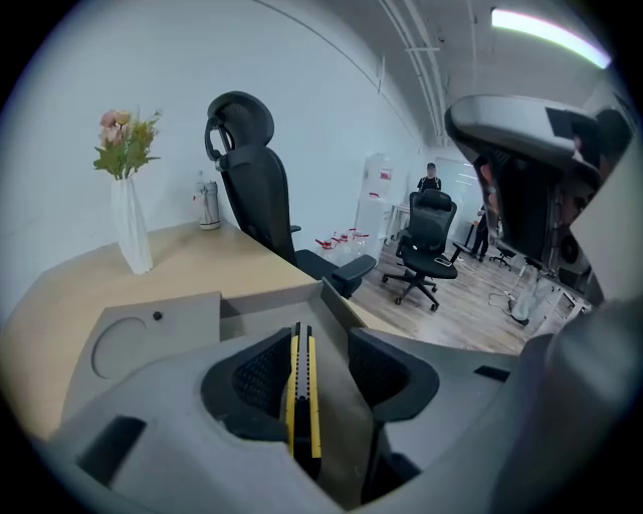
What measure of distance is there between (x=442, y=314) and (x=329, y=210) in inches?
57.72

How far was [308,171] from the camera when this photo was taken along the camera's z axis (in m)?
0.96

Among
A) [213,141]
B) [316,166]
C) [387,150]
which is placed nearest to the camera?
[213,141]

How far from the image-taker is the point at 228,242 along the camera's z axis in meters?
0.41

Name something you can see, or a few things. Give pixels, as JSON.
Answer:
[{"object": "yellow-and-black utility knife", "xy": [300, 388]}]

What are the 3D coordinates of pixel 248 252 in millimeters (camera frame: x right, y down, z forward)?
(-185, -5, 366)

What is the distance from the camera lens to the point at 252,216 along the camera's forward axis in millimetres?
485

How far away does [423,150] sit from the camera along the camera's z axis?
294.3cm

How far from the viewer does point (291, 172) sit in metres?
0.88

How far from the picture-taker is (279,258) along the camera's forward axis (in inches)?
14.28

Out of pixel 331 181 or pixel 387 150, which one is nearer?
pixel 331 181

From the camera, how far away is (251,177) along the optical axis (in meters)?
0.31

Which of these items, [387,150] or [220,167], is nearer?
[220,167]

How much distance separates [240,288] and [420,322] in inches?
55.46

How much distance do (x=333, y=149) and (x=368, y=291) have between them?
1.30m

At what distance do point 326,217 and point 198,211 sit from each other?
0.96 metres

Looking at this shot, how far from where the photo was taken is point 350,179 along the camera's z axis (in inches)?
51.90

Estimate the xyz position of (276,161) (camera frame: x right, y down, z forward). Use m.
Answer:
(-0.081, -0.171, 0.247)
